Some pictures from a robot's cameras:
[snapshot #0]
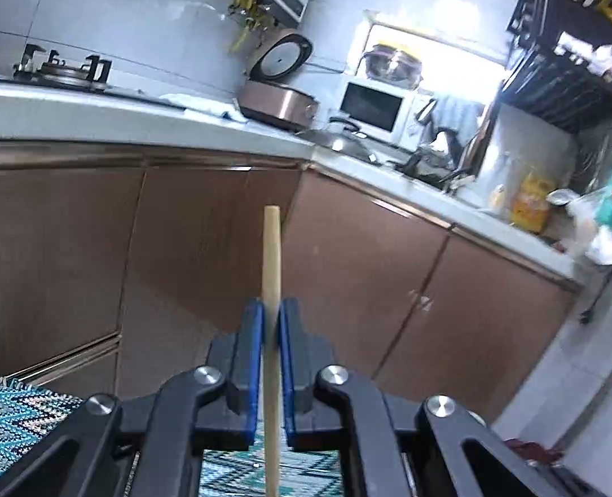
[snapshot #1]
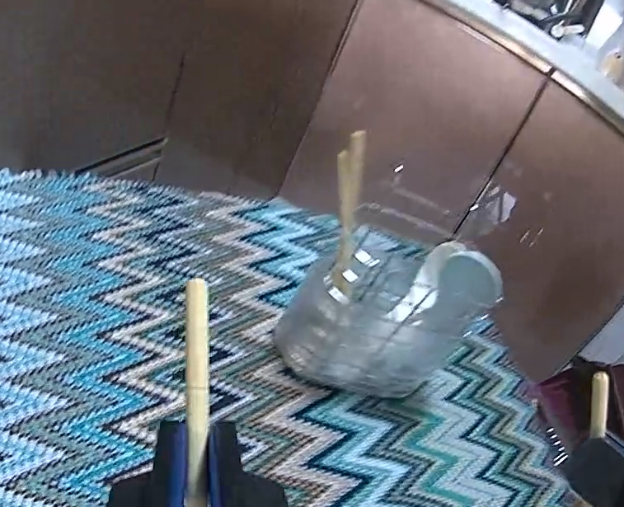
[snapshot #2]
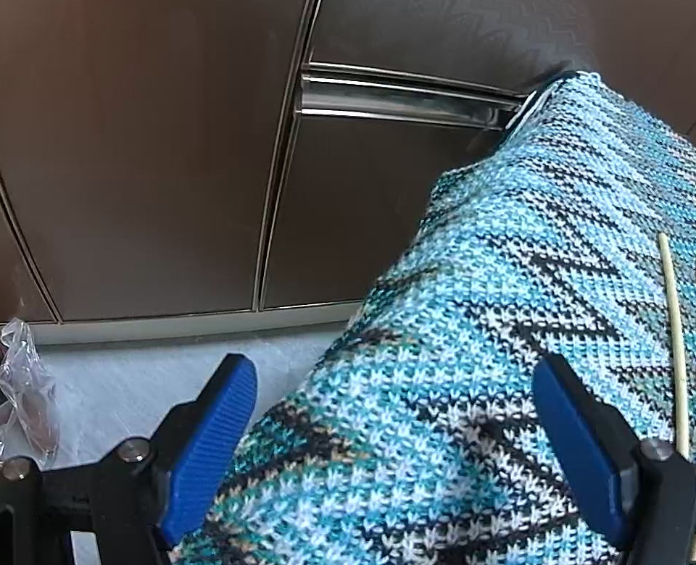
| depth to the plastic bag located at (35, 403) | 42 cm. |
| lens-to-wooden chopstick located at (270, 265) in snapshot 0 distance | 13 cm. |
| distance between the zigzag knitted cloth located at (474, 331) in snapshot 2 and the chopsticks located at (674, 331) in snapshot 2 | 12 cm. |
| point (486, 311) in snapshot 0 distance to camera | 87 cm. |
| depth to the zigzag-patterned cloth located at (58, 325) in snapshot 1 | 35 cm. |
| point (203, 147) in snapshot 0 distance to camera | 52 cm. |
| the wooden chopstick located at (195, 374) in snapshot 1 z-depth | 12 cm. |
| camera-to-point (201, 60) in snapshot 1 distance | 68 cm. |
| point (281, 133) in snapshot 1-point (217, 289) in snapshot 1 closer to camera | Point (217, 289) in snapshot 1. |
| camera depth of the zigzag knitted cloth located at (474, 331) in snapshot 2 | 15 cm. |
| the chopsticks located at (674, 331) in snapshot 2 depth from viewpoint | 17 cm. |
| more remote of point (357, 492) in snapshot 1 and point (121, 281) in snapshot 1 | Point (121, 281) in snapshot 1. |
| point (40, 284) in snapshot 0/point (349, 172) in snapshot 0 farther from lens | Point (349, 172) in snapshot 0. |
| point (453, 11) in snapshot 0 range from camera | 119 cm. |
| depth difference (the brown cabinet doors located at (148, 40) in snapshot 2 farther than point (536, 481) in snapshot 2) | 12 cm. |
